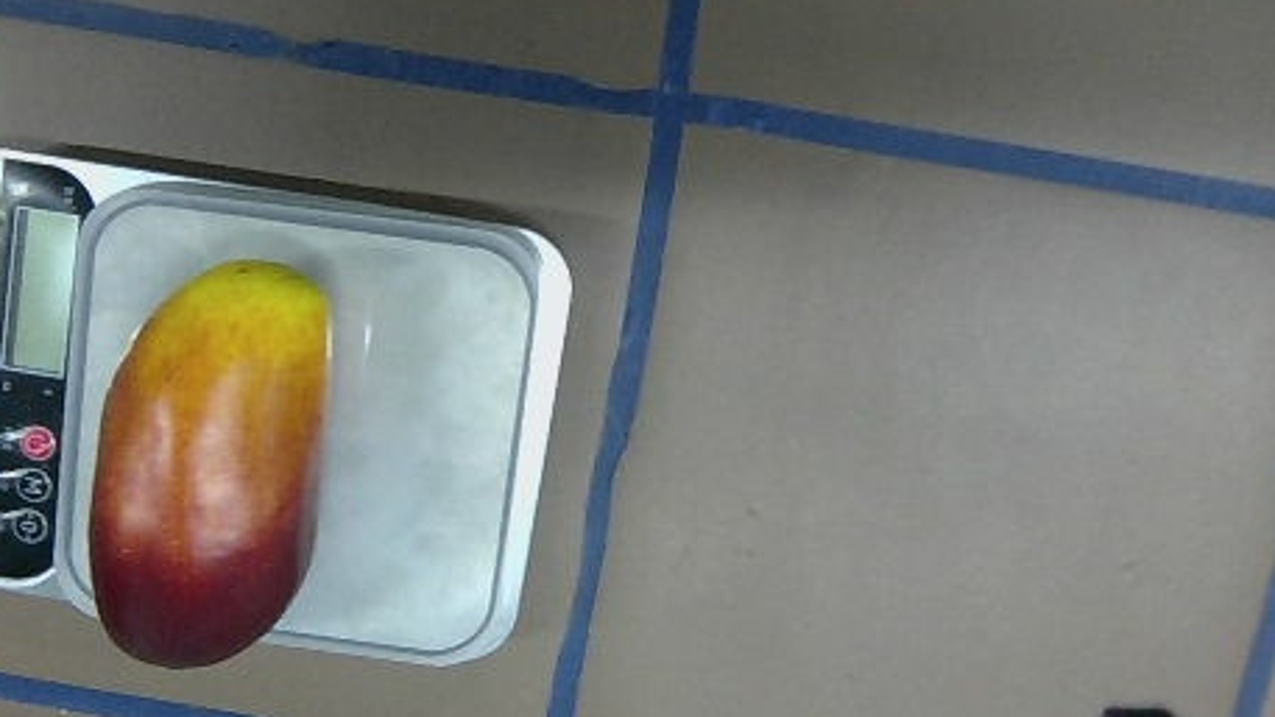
What would you say the width of the mango at (216,394) is? 60 mm.
I want to know how far the mango at (216,394) is from the camera. 362 mm.
Measure the mango at (216,394) for me, longest side. 118 mm.
